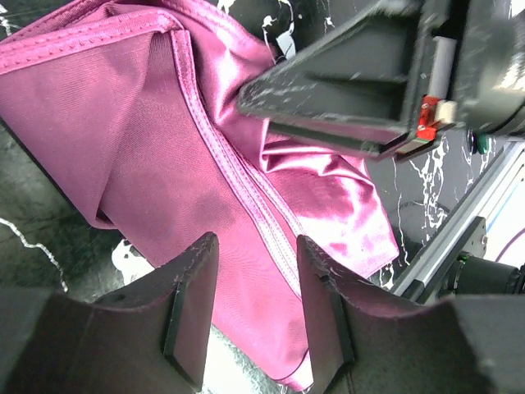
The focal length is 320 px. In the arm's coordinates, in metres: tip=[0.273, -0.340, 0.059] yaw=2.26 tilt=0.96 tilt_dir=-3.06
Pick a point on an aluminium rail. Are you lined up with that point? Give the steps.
Aluminium rail: at (459, 222)
Going straight down, the gripper lands at: (227, 230)
Offset right in the picture: about 0.371 m
Offset up in the picture: about -0.040 m, after correcting for the viewing angle (in raw pixels, the point is above the landing spot)
Picture right, in the arm's axes = (cos(yaw), sin(yaw)) = (cos(2.26), sin(2.26)) = (-0.636, 0.772)
Picture up, in the arm's axes = (-sin(yaw), cos(yaw)) = (-0.772, -0.636)
Move = offset right * picture right + offset up * picture up = 0.371 * (-0.636, 0.772) + (-0.040) * (-0.772, -0.636) = (-0.205, 0.312) m
Target = tip + move = (0.273, -0.340) + (-0.205, 0.312) = (0.068, -0.028) m
Length of the move = sqrt((-0.205)^2 + 0.312^2) = 0.373 m
Lined up (within 0.02 m)? 0.373 >= 0.02, so no
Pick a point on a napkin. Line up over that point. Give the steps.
Napkin: at (164, 139)
Going straight down, the gripper lands at: (227, 230)
Offset right in the picture: about -0.034 m
Offset up in the picture: about 0.046 m
Picture right, in the arm's axes = (cos(yaw), sin(yaw)) = (cos(2.26), sin(2.26)) = (-0.636, 0.772)
Picture up, in the arm's axes = (-sin(yaw), cos(yaw)) = (-0.772, -0.636)
Move = offset right * picture right + offset up * picture up = -0.034 * (-0.636, 0.772) + 0.046 * (-0.772, -0.636) = (-0.014, -0.056) m
Target = tip + move = (0.273, -0.340) + (-0.014, -0.056) = (0.259, -0.396) m
Length of the move = sqrt((-0.014)^2 + (-0.056)^2) = 0.058 m
Already lined up (within 0.02 m)? 0.058 >= 0.02, so no
